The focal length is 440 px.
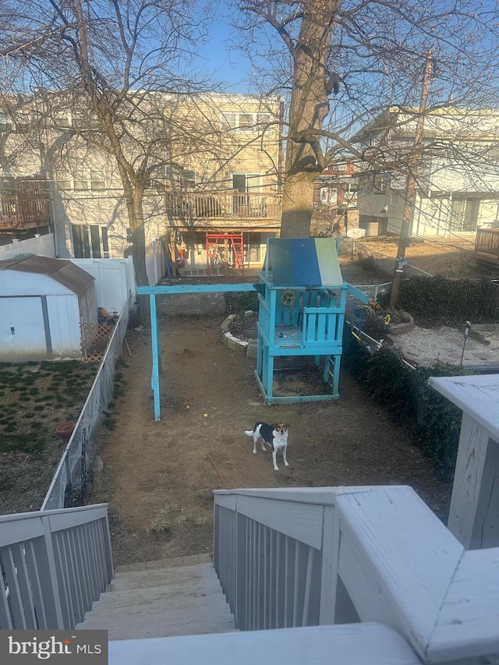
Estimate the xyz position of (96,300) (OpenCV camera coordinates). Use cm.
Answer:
(-461, -96, 1324)

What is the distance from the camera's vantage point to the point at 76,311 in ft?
36.0

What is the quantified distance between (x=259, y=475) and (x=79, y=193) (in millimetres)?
17585

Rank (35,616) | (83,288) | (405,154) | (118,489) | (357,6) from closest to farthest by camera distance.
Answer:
(35,616), (118,489), (357,6), (405,154), (83,288)

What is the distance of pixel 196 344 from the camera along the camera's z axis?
12406 mm

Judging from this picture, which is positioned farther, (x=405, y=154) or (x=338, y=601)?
(x=405, y=154)

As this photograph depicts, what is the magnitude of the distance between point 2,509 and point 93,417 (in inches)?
76.2

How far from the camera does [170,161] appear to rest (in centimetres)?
1402

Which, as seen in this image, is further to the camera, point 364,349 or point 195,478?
point 364,349

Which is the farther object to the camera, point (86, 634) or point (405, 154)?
point (405, 154)

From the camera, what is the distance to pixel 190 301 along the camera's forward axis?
55.6 ft

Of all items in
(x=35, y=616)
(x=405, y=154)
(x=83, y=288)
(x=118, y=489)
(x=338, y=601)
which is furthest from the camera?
(x=83, y=288)

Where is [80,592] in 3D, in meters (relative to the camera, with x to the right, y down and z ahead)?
(-1.17, 1.80, 3.04)

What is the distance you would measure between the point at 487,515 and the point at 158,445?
659 cm

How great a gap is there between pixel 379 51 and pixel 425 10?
2.94ft

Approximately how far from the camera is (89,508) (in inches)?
131

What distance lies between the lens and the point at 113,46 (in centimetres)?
916

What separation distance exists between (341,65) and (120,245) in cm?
1397

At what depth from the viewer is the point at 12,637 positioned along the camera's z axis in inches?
39.4

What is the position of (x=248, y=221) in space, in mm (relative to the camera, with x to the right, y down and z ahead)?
(-54, -5126, 20375)

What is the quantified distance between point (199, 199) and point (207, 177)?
5.14ft

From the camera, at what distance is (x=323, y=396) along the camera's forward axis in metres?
8.92

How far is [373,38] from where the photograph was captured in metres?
8.23
